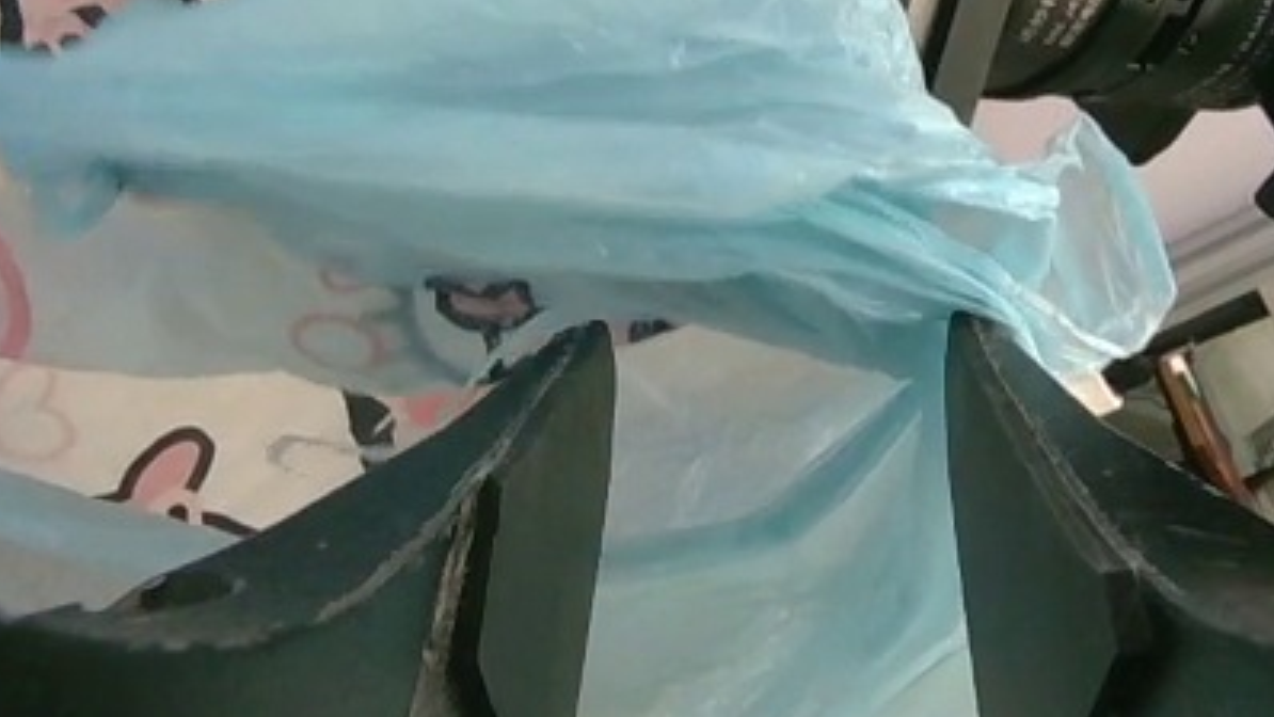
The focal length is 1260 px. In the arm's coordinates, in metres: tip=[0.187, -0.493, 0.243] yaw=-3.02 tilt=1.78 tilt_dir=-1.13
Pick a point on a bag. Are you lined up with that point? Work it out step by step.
Bag: pixel (523, 78)
Spot straight below the gripper: (772, 353)
Error right in the picture ≈ -0.044 m
Error up in the picture ≈ 0.002 m
Picture right, in the arm's axes = (cos(yaw), sin(yaw)) = (cos(-3.02), sin(-3.02)) = (-0.993, -0.121)
Picture up, in the arm's axes = (-sin(yaw), cos(yaw)) = (0.121, -0.993)
Move = error right · picture right + error up · picture up = -0.044 · (-0.993, -0.121) + 0.002 · (0.121, -0.993) = (0.044, 0.003) m
Target = tip + move = (0.187, -0.493) + (0.044, 0.003) = (0.231, -0.490) m
Length of the move = √(0.044² + 0.003²) = 0.044 m
Lined up (within 0.02 m)? 0.044 ≥ 0.02, so no
